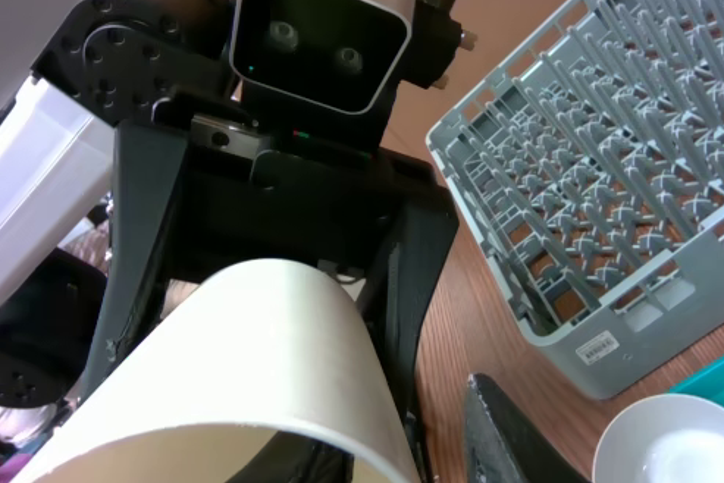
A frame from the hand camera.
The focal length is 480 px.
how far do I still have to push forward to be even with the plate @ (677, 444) 19.3 centimetres.
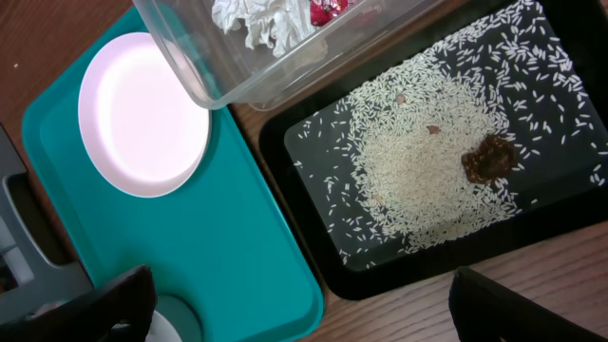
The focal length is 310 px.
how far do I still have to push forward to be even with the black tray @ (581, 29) 19.0 centimetres.
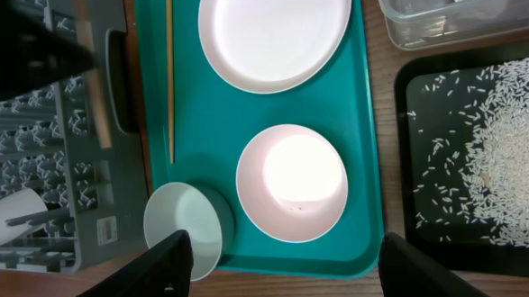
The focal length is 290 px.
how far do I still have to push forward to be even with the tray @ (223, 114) 28.3 centimetres.
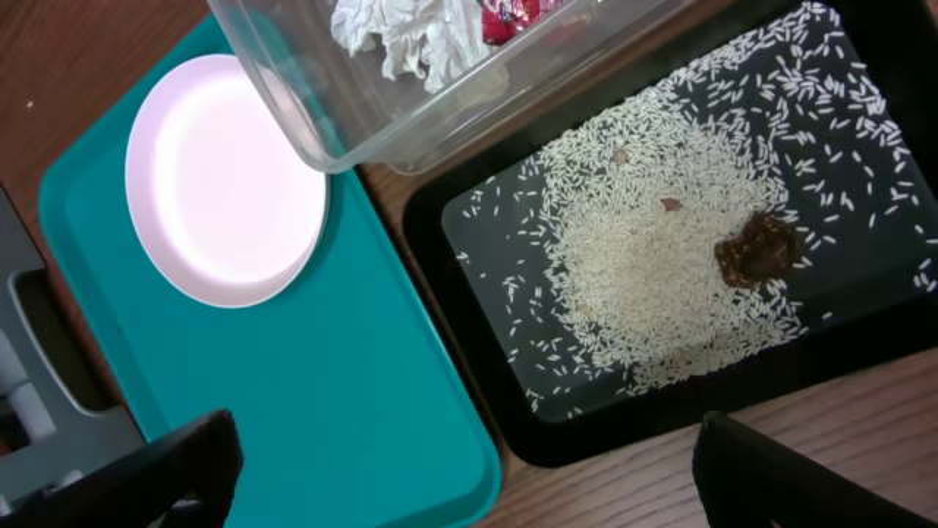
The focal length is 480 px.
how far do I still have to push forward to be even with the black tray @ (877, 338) 14.4 centimetres.
